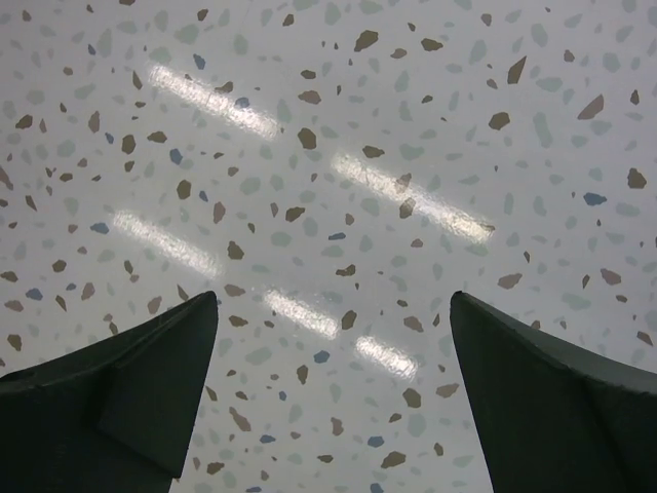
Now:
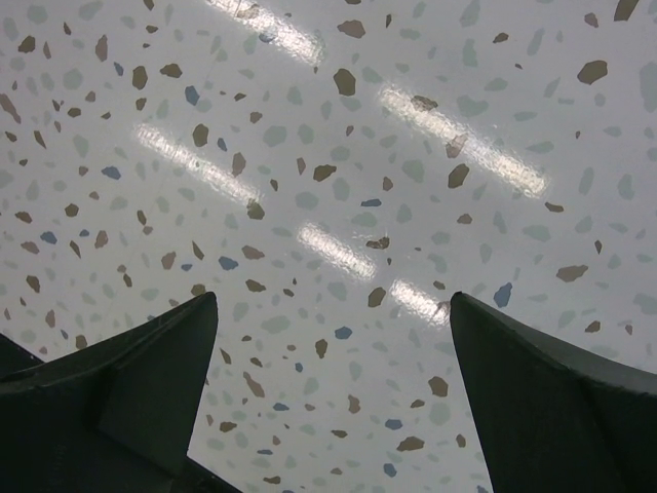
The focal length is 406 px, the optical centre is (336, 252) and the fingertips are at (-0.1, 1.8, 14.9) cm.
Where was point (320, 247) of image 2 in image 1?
[295, 280]
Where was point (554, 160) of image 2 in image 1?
[481, 189]
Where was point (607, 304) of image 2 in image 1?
[542, 304]
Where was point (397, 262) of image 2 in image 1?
[364, 286]
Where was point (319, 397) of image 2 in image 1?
[304, 424]
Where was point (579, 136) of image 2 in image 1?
[497, 169]
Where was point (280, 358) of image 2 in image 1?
[264, 389]
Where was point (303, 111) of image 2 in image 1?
[273, 164]
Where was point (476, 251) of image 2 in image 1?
[430, 269]
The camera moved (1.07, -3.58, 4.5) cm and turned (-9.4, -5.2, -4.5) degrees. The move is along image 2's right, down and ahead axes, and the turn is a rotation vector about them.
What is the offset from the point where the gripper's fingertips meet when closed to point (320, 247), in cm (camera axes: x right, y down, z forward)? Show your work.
In image 1: (295, 280)
Lens distortion: small
With the camera's turn undone = (295, 280) rotated by (9.4, 5.2, 4.5) degrees = (333, 211)
Shift in y = 211 - 247 = -36 px
Pixels from centre = 211 - 252 = -41 px
Depth = (focal length * move down - pixels from centre * move ahead) / shift = (406 * (-3.58) - (-41) * 4.5) / (-36) = (-1453.48 - (-184.5)) / (-36) = -1268.98 / (-36) = 35.2 cm
Right of the camera = (x - centre x) * depth / focal length = (320 - 336) * 35.2 / 406 = -1.4 cm
Down from the camera = (y - centre y) * depth / focal length = (247 - 252) * 35.2 / 406 = -0.4 cm
From the fingertips = (right, down, depth) - fingertips = (-1.4, -0.4, 35.2) - (-0.1, 1.8, 14.9) = (-1.3, -2.2, 20.3) cm
Between the fingers? no
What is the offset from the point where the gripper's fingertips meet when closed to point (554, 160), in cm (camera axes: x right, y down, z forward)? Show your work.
In image 1: (481, 189)
Lens distortion: small
With the camera's turn undone = (481, 189) rotated by (9.4, 5.2, 4.5) degrees = (538, 129)
Shift in y = 129 - 160 = -31 px
Pixels from centre = 129 - 252 = -123 px
Depth = (focal length * move down - pixels from centre * move ahead) / shift = (406 * (-3.58) - (-123) * 4.5) / (-31) = (-1453.48 - (-553.5)) / (-31) = -899.98 / (-31) = 29.0 cm
Right of the camera ≈ 15.8 cm
Down from the camera ≈ -6.6 cm
From the fingertips = (right, down, depth) - fingertips = (15.8, -6.6, 29.0) - (-0.1, 1.8, 14.9) = (15.9, -8.4, 14.1) cm
Between the fingers? no
